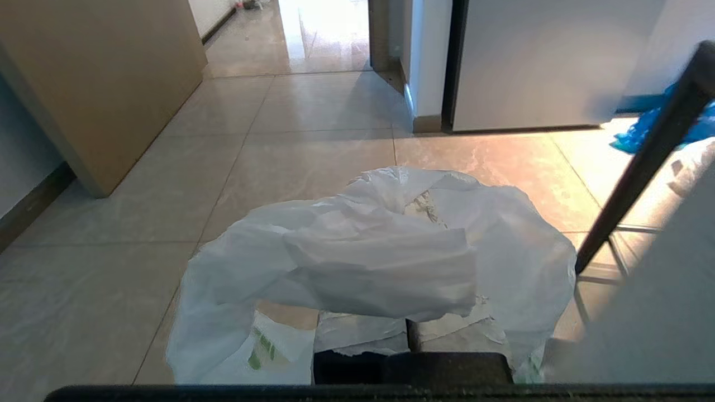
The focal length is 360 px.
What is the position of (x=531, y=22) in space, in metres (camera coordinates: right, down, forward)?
(0.566, -0.582, 1.157)

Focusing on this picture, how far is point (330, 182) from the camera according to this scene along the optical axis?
1.252 metres

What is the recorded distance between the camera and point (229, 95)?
5.974 ft

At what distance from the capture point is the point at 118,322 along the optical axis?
88.0 centimetres

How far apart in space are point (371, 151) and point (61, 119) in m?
0.988

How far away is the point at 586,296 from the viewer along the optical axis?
0.862 metres

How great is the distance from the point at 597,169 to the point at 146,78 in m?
1.760

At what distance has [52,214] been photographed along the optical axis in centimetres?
120.0

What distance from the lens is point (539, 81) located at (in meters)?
1.289

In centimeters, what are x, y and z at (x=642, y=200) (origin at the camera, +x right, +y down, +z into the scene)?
(88.9, -0.5, 110.5)

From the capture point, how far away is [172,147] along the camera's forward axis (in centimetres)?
148.3

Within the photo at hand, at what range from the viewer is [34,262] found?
3.423ft

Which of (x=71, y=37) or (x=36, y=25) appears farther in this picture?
(x=71, y=37)

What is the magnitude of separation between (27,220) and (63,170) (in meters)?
0.228

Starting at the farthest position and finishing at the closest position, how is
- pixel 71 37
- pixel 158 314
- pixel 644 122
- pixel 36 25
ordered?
pixel 644 122, pixel 71 37, pixel 36 25, pixel 158 314

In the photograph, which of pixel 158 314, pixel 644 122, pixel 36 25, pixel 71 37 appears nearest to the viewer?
pixel 158 314

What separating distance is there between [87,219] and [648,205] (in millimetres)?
1781

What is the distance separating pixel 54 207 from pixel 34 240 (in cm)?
16.0

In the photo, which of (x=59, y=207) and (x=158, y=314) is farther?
(x=59, y=207)

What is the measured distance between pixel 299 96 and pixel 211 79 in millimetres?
594

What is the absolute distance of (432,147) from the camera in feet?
4.497

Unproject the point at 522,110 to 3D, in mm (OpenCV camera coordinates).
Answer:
(628, -347, 1363)
